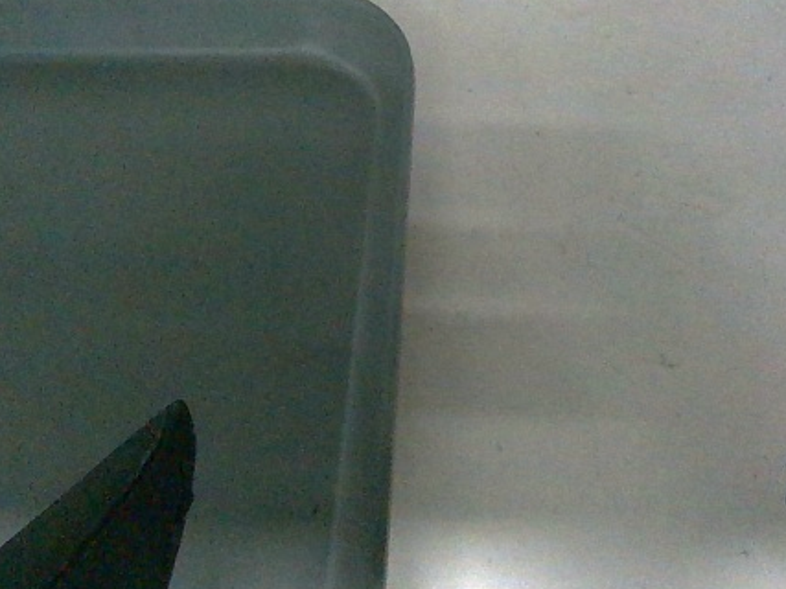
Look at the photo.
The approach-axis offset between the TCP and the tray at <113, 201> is 2.8 in.
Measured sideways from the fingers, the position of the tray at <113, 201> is 3.1 in left.
